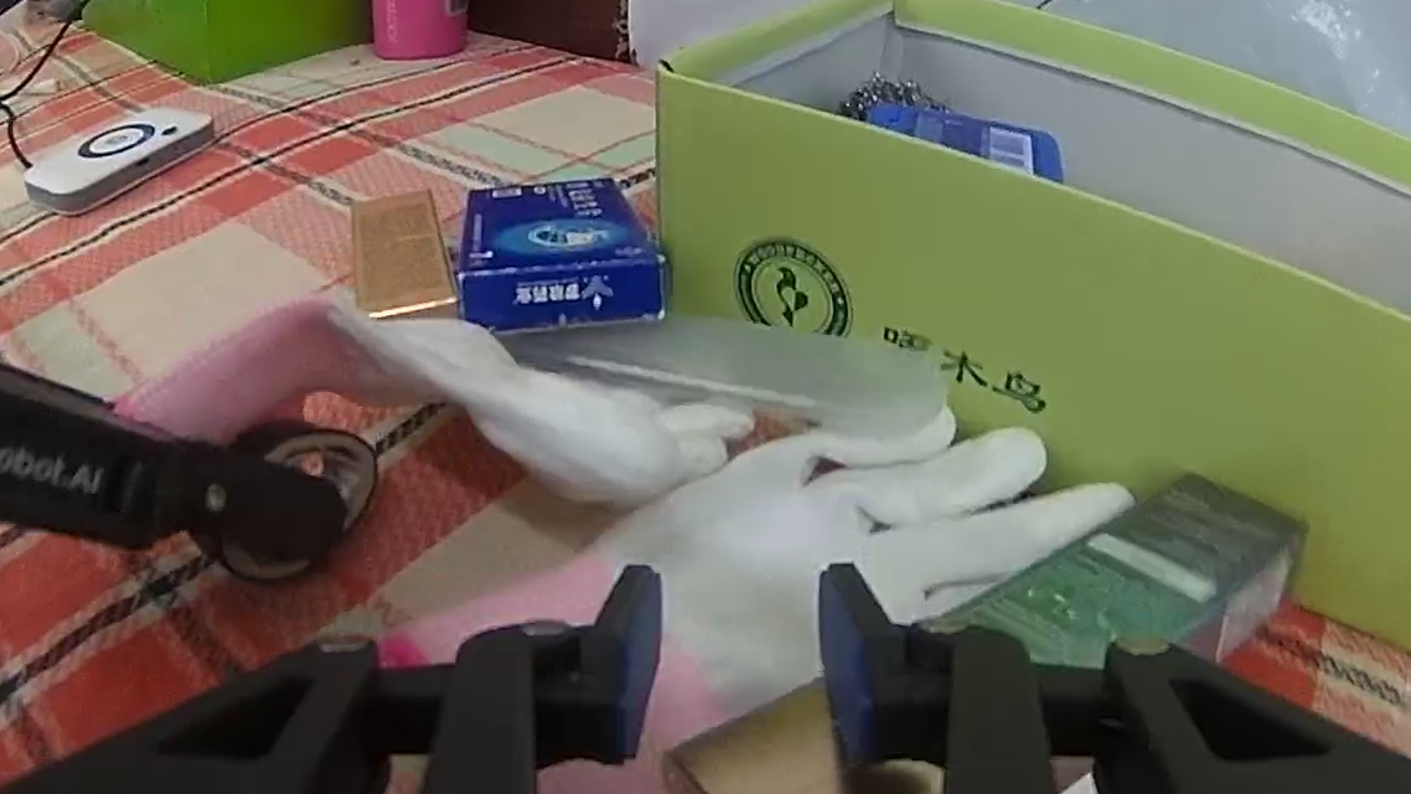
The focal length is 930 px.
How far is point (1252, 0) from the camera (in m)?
0.328
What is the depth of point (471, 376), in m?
0.199
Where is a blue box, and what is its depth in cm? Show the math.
Location: (543, 252)
Edges: (456, 262), (655, 245)
Size in pixels = √((655 − 456)² + (262 − 245)²) = 200 px
Real size ≈ 5.6 cm
Depth = focal length × real size ÷ size in pixels = 930 × 5.6 ÷ 200 = 26.0 cm
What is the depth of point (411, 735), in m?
0.084
